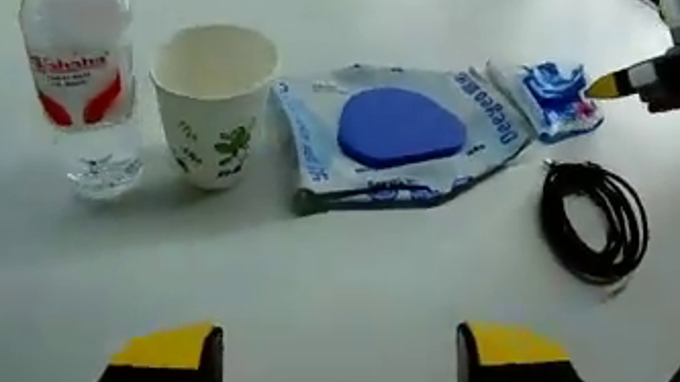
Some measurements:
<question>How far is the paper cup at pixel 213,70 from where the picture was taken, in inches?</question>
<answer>9.6 in, roughly.</answer>
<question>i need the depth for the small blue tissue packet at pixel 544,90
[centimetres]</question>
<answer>About 40.9 cm.</answer>
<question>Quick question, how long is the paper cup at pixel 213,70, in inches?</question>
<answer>3.5 in end to end.</answer>
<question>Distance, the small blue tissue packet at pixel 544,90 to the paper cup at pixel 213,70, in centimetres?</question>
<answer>32.8 cm</answer>
